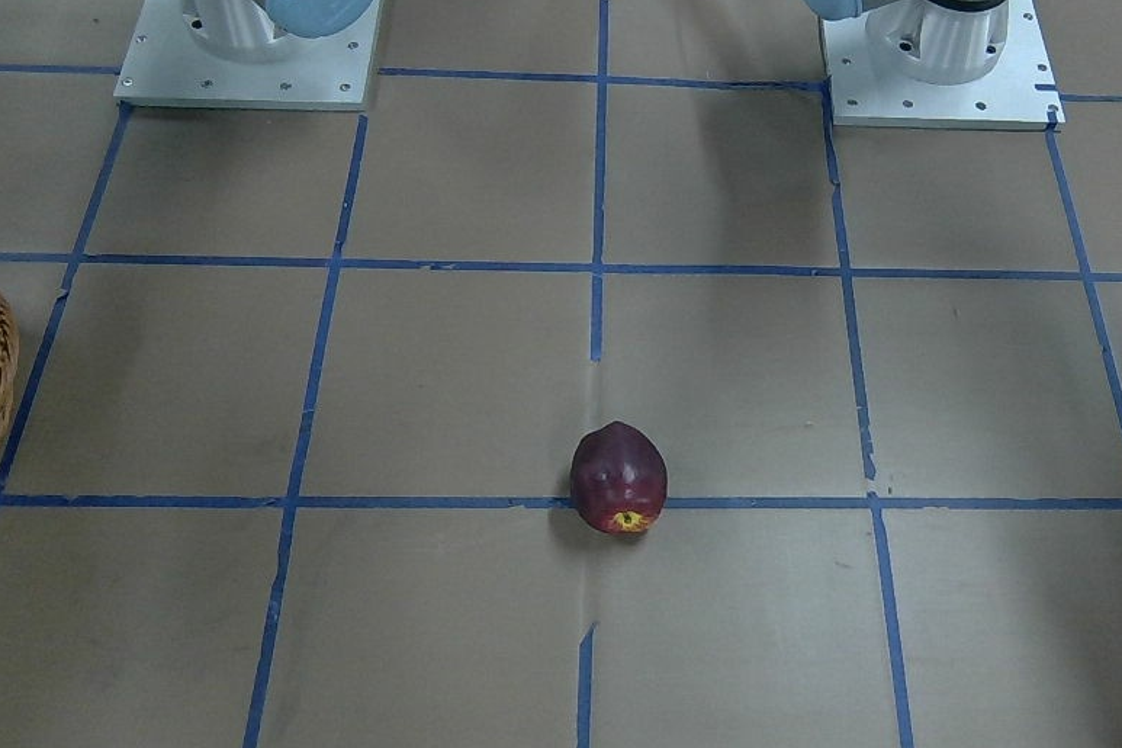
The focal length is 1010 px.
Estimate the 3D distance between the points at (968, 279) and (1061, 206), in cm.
14.5
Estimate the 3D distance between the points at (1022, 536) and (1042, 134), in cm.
46.0
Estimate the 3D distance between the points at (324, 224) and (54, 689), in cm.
45.6
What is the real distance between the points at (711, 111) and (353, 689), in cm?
66.7
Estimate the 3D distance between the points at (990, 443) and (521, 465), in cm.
41.4
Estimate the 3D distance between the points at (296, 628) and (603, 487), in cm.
26.6
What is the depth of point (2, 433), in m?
0.841
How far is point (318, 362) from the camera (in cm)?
90.6
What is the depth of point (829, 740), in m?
0.767
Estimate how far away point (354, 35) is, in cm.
109.2
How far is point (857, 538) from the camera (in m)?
0.848
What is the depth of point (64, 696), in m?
0.757
